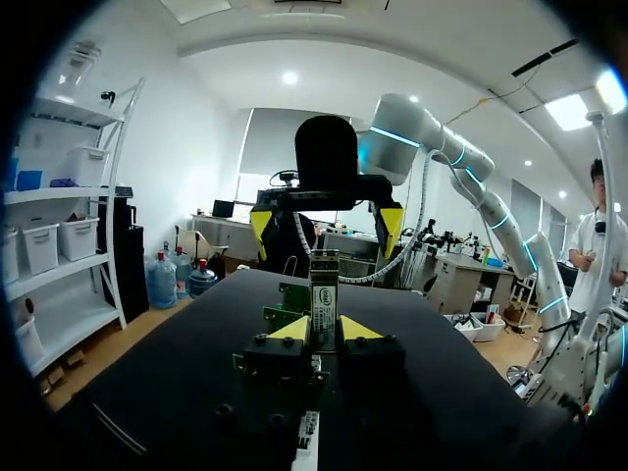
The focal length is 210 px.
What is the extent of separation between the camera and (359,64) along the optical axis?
1513mm

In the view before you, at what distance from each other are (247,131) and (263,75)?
1.21 meters

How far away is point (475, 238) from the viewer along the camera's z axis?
2481 millimetres

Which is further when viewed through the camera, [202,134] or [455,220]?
[455,220]

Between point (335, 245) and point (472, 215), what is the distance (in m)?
2.39

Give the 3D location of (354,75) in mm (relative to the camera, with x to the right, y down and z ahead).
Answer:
(341, -1822, 1728)

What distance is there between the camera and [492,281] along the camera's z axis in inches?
70.87

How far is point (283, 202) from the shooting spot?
0.733ft

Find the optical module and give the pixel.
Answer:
(323, 295)

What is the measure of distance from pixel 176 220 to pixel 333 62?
2554 mm

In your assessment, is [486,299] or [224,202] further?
[224,202]

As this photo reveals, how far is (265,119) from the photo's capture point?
2.87 meters

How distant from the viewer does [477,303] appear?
1.77 meters

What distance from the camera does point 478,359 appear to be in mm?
302

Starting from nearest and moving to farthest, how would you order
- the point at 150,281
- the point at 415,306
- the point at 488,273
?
1. the point at 415,306
2. the point at 150,281
3. the point at 488,273

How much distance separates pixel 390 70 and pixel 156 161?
8.519 feet

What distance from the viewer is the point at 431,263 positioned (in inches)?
84.23

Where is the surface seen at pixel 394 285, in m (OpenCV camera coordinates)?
(1.040, 0.661, 2.852)
